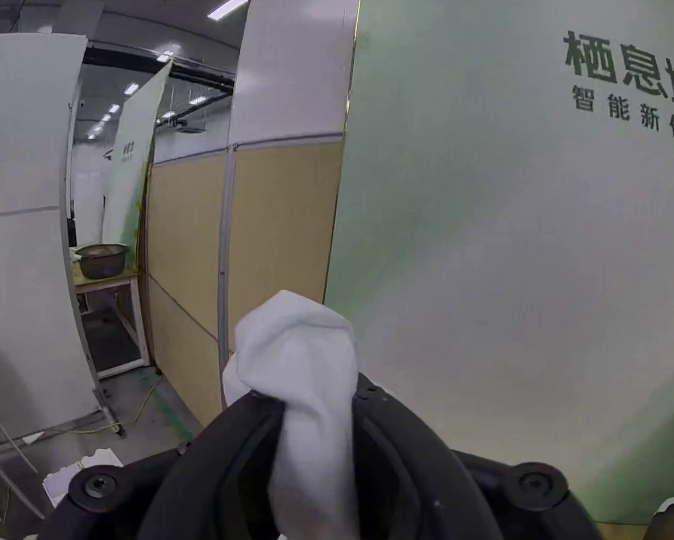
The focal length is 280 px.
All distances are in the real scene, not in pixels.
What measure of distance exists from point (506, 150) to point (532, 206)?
0.307 ft

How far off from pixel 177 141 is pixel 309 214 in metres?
6.483

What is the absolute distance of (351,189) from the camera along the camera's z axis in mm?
526

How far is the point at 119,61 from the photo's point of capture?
2924 millimetres

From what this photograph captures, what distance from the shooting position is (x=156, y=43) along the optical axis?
3.346m

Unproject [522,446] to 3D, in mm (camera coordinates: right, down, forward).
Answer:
(346, 326, 376)

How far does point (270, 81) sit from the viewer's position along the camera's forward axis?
635 millimetres

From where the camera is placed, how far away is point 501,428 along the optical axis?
1.316 feet

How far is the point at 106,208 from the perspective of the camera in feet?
5.821

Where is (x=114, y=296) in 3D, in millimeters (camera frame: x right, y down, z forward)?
(-2285, 304, 2257)

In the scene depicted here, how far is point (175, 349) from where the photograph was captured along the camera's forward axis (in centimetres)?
125.5

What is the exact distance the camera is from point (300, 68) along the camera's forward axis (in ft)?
1.855

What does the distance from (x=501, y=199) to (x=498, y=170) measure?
4.4cm

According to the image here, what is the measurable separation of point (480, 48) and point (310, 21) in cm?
45.5

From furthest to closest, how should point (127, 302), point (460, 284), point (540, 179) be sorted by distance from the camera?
point (127, 302) → point (460, 284) → point (540, 179)

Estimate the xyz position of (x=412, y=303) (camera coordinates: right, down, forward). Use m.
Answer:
(0.135, 0.059, 0.484)

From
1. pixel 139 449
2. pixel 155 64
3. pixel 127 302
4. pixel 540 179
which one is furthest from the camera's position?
pixel 155 64

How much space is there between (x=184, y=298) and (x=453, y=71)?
1.203m

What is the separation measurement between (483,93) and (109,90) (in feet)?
22.254

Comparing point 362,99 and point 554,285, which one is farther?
point 362,99

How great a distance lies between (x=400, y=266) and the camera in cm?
48.9

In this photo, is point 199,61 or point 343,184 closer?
point 343,184
